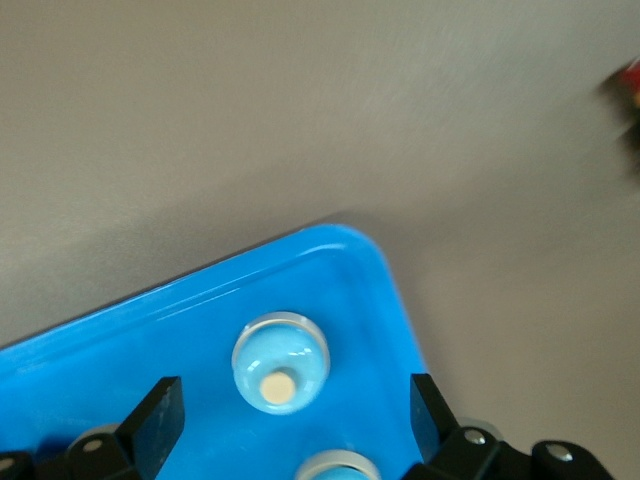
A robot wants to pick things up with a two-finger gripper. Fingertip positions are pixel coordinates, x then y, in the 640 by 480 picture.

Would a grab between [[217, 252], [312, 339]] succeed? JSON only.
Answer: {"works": false, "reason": "finger_hits_object"}

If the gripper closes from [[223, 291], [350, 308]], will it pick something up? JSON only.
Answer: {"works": false, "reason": "misses"}

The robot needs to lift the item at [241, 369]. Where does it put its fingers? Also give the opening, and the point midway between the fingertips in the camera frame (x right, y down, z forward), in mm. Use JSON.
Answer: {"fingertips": [[216, 347], [341, 362]], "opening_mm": 84, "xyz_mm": [-28, 76, 259]}

